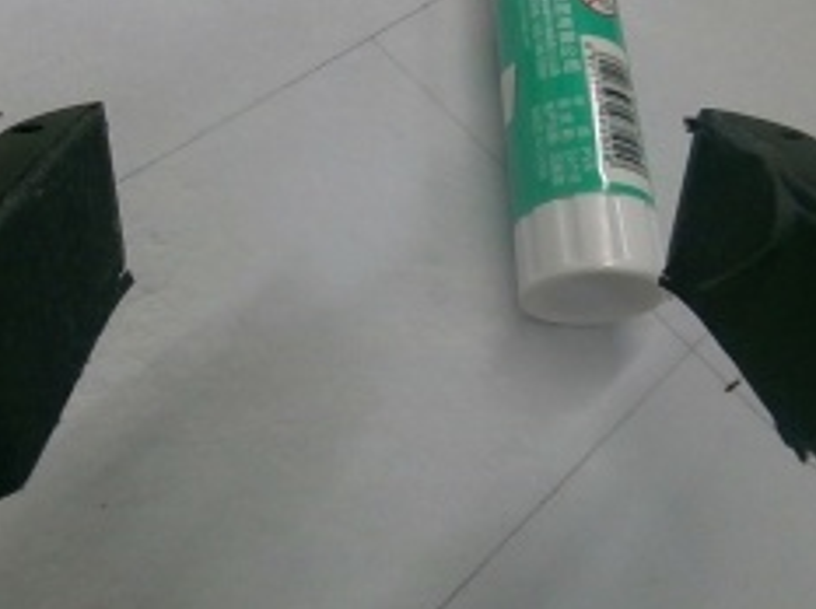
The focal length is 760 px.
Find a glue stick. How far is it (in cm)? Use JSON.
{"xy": [586, 236], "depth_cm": 12.4}
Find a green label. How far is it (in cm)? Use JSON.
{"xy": [576, 152], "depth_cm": 13.2}
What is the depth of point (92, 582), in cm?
11.3
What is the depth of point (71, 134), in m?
0.09
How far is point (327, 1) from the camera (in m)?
0.17
